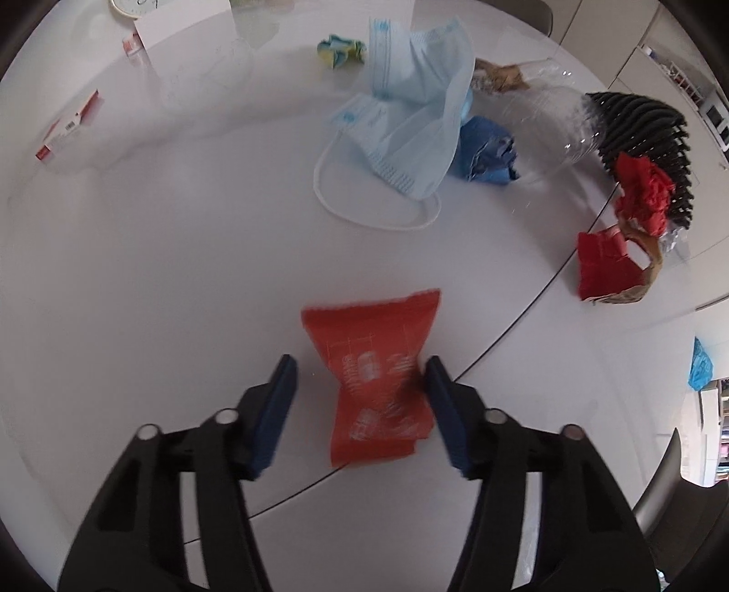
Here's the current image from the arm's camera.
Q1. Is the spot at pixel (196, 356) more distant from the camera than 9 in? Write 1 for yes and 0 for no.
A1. 0

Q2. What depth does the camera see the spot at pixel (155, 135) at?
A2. 7 in

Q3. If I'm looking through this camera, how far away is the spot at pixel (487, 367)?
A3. 5 in

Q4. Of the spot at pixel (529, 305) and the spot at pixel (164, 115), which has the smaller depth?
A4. the spot at pixel (529, 305)

